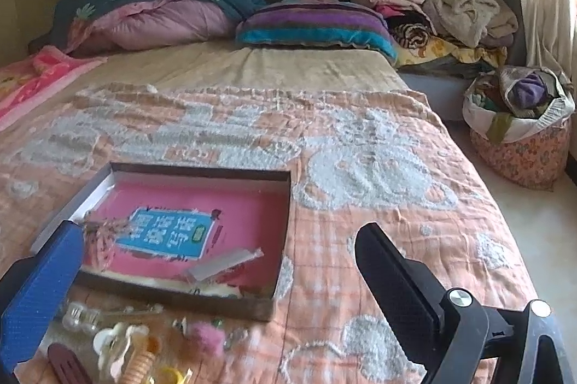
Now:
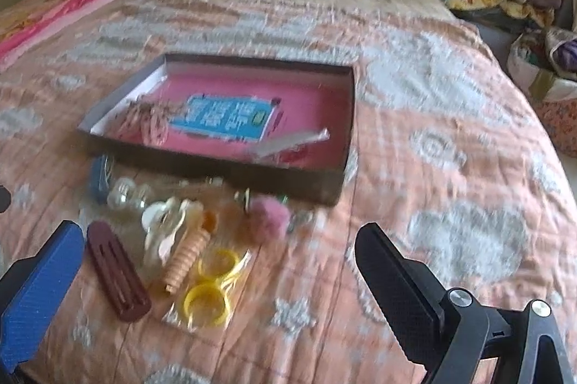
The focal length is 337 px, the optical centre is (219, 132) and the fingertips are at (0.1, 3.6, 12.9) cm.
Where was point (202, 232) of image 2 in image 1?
[147, 354]
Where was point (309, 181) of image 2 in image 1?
[242, 305]
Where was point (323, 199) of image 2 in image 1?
[258, 317]
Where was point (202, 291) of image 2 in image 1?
out of view
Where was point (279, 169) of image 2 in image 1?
[213, 296]
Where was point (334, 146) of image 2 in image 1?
[268, 263]
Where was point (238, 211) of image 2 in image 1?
[178, 335]
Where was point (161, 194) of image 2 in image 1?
[109, 320]
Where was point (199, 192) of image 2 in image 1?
[143, 319]
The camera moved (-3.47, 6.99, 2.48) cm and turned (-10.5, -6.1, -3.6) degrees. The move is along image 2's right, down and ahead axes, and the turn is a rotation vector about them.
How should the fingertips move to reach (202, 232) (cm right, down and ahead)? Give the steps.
Match in image 1: (147, 354)
Lens distortion: too large to triangulate
Depth by eye ≈ 27.9 cm
Right of the camera ≈ -1.5 cm
Down from the camera ≈ 8.6 cm
Offset = (right, down, depth) - fingertips = (-1.5, 8.6, 27.9) - (0.1, 3.6, 12.9) = (-1.6, 5.0, 15.0) cm
Would the fingertips close on that exact spot? no
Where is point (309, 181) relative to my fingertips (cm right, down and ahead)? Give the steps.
Match in image 1: (242, 305)
Lens distortion: too large to triangulate
Depth by eye ≈ 29.0 cm
Right of the camera ≈ 8.0 cm
Down from the camera ≈ 4.3 cm
Offset = (right, down, depth) - fingertips = (8.0, 4.3, 29.0) - (0.1, 3.6, 12.9) = (7.9, 0.7, 16.1) cm
Would the fingertips close on that exact spot? no
